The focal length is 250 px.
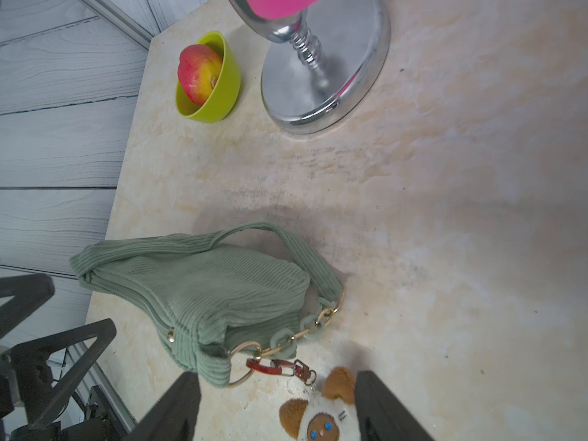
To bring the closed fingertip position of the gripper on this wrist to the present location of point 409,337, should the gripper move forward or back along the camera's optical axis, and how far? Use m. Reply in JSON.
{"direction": "forward", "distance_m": 0.100}

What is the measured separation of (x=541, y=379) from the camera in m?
0.153

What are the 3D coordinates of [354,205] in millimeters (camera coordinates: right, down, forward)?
(55, -12, 236)

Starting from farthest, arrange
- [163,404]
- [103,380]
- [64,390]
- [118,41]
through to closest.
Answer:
[118,41] → [103,380] → [64,390] → [163,404]

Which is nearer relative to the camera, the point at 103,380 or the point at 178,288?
the point at 178,288

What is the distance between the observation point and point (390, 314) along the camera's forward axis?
20.3cm

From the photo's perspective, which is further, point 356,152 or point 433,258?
point 356,152

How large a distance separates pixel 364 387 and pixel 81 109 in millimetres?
706

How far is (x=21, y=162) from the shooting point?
45.6 centimetres

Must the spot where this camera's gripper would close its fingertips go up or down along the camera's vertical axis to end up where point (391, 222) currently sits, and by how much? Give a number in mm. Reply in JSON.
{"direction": "up", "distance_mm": 53}

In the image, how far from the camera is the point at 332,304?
0.223m

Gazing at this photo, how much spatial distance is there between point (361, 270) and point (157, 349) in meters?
0.347

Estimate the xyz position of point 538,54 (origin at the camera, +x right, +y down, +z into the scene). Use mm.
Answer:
(163, -104, 184)

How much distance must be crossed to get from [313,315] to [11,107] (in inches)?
25.94

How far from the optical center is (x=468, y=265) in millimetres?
182

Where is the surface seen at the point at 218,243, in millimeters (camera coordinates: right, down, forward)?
(-88, 26, 279)

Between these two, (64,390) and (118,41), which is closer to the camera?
(64,390)

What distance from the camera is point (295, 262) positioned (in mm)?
256

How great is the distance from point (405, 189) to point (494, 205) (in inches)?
2.27

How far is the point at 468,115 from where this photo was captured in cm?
19.9

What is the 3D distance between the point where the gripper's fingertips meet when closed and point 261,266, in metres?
0.140

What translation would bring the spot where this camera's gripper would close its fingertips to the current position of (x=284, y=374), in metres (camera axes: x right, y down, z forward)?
(-0.004, 0.084, 0.140)

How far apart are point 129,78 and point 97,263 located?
55.5 cm

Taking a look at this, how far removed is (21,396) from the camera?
5.76 inches

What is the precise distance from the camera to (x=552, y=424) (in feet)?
0.482

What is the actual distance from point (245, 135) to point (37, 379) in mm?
299

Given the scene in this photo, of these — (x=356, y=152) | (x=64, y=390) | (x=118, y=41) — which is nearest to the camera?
(x=64, y=390)
